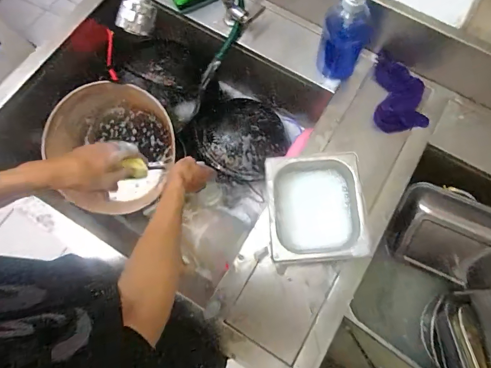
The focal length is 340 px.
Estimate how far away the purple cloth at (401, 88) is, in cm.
72.7
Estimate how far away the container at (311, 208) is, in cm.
61.0
